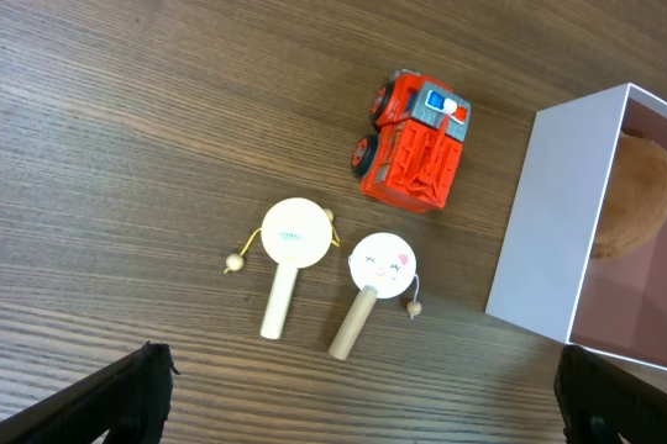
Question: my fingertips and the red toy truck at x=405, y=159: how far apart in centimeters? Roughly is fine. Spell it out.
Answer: Eighteen centimetres.

